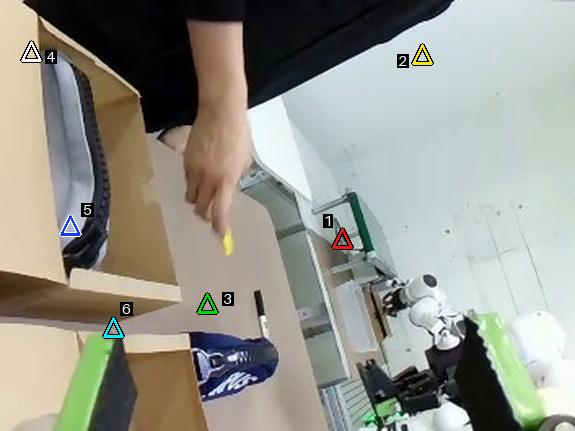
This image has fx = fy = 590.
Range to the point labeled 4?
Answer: 43.5 centimetres from the camera.
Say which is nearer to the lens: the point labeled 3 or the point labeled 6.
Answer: I'd say the point labeled 6.
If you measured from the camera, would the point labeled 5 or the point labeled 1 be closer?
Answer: The point labeled 5 is closer.
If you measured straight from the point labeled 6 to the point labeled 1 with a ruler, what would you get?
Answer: About 210.0 centimetres, straight-line.
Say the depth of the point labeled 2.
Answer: I'd estimate 327.4 centimetres.
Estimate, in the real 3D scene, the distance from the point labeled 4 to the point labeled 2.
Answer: They're about 311.1 centimetres apart.
